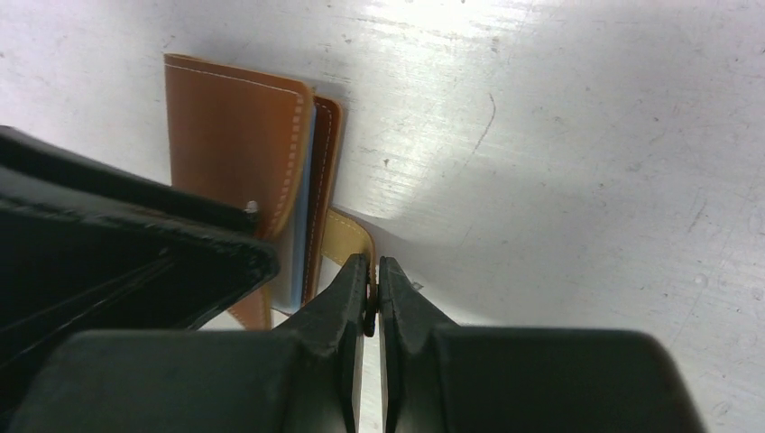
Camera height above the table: 13.5 centimetres
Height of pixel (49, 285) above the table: 8.9 centimetres
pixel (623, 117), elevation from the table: 0.0 centimetres
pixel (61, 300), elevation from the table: 8.7 centimetres
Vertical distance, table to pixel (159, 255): 6.7 centimetres
